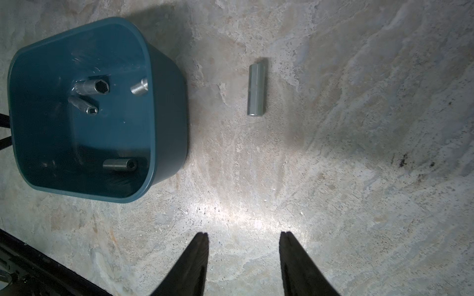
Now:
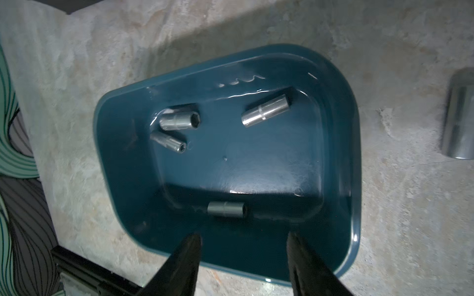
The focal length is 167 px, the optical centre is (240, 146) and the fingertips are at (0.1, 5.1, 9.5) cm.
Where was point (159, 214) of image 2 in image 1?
[67, 169]
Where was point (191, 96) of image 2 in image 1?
[100, 67]
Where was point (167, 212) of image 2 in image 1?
[75, 168]
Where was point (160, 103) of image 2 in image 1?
[79, 72]
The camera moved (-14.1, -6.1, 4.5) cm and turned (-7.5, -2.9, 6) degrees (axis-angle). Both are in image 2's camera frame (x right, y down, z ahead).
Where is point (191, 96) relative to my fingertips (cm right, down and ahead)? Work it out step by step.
In image 1: (100, 67)
Lens distortion: small
Corrected for the turn = (100, 67) rotated by (7.5, 2.9, -6) degrees = (97, 58)
Shift in x = 97 − 191 = -94 px
Pixels from centre = 97 − 240 = -143 px
Depth = (focal length × move right − pixels from centre × move ahead) ÷ shift = (167 × (-14.1) − (-143) × 4.5) ÷ (-94) = (-2354.7 − (-643.5)) ÷ (-94) = -1711.2 ÷ (-94) = 18.2 cm
Right of the camera ≈ -5.4 cm
Down from the camera ≈ -5.1 cm
From the fingertips = (right, down, depth) − fingertips = (-5.4, -5.1, 18.2) − (0.1, 5.1, 9.5) = (-5.5, -10.2, 8.7) cm
Between the fingers? no
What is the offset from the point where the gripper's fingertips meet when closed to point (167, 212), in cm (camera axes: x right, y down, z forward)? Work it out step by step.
In image 1: (75, 168)
Lens distortion: small
Corrected for the turn = (75, 168) rotated by (7.5, 2.9, -6) degrees = (95, 161)
Shift in x = 95 − 167 = -72 px
Pixels from centre = 95 − 240 = -145 px
Depth = (focal length × move right − pixels from centre × move ahead) ÷ shift = (167 × (-14.1) − (-145) × 4.5) ÷ (-72) = (-2354.7 − (-652.5)) ÷ (-72) = -1702.2 ÷ (-72) = 23.6 cm
Right of the camera ≈ -10.3 cm
Down from the camera ≈ 8.9 cm
From the fingertips = (right, down, depth) − fingertips = (-10.3, 8.9, 23.6) − (0.1, 5.1, 9.5) = (-10.4, 3.8, 14.1) cm
Between the fingers? no
